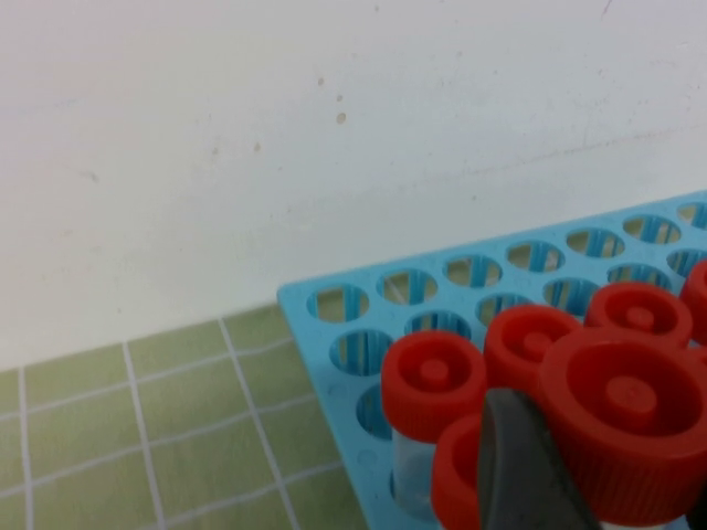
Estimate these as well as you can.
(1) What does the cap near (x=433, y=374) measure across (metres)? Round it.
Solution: About 0.03 metres
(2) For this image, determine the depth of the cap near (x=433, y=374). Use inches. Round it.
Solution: About 7 inches
